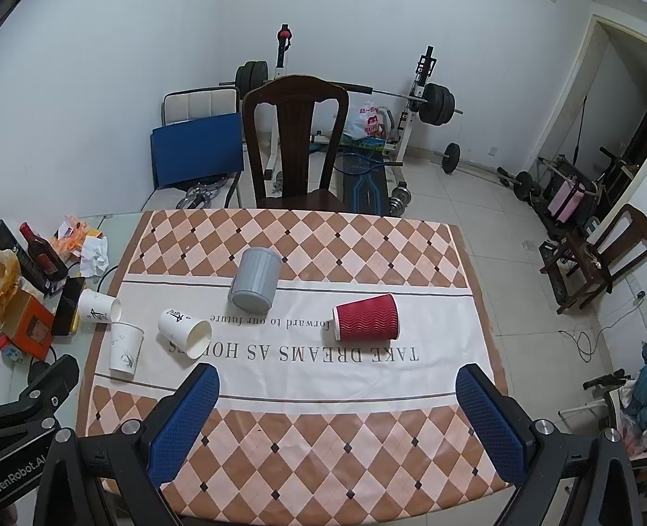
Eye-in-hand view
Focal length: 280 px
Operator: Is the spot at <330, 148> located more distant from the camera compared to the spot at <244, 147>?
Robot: no
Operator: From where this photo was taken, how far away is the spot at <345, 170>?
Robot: 185.3 centimeters
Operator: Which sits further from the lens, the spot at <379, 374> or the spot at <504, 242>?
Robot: the spot at <504, 242>
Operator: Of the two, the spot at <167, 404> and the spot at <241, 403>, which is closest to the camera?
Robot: the spot at <167, 404>
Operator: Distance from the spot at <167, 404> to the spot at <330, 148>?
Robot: 122.4 centimeters
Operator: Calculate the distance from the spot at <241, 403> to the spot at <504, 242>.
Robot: 214.8 centimeters
